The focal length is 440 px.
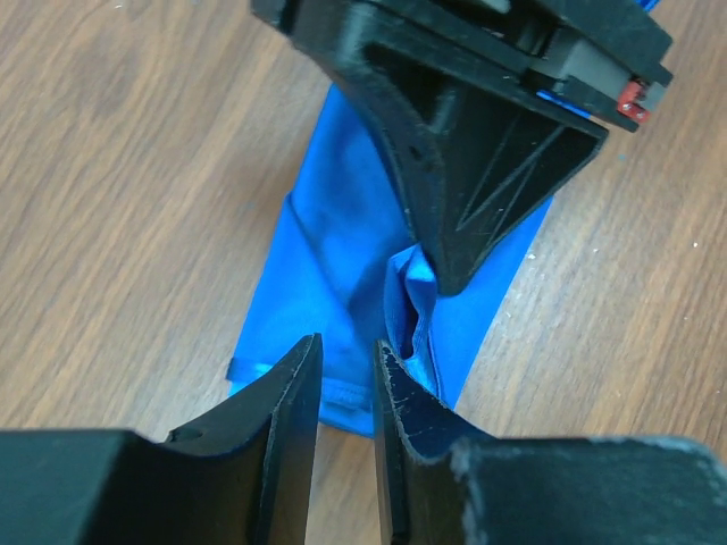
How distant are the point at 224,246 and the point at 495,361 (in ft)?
0.426

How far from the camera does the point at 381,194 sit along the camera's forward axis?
189mm

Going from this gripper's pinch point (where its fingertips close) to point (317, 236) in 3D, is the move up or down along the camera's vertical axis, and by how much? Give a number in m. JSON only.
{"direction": "up", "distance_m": 0.041}

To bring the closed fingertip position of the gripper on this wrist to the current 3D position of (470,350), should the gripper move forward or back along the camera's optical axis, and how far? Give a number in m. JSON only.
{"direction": "forward", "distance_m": 0.038}

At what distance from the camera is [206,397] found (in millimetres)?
188

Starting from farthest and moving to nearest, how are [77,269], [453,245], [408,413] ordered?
[77,269] > [453,245] > [408,413]

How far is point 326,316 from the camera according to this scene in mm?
179

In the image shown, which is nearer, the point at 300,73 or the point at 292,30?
the point at 292,30

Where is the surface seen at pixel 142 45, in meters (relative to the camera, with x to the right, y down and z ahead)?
(-0.107, -0.108, 0.205)

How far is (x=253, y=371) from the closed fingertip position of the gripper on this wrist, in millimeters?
49

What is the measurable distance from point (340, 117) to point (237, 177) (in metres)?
0.054

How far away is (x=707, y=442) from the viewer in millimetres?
193

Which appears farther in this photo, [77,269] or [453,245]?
[77,269]

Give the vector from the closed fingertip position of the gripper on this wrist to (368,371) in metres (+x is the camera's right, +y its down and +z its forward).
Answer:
(0.007, 0.014, 0.031)

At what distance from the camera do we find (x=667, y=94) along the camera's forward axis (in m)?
0.211

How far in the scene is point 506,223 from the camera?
0.161 meters

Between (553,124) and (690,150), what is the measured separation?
131mm

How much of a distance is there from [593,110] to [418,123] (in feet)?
0.159

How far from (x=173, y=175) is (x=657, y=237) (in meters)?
0.223

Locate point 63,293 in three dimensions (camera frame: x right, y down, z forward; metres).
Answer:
(-0.134, 0.008, 0.191)

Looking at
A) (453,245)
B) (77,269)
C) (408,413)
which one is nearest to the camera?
(408,413)

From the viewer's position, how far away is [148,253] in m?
0.194

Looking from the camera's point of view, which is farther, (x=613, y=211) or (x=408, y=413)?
(x=613, y=211)

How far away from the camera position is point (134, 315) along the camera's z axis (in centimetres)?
19.1

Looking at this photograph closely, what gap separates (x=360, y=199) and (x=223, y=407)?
11.9cm

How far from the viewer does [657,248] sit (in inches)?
7.97

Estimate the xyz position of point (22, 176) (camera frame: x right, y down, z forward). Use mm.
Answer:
(-156, -45, 196)
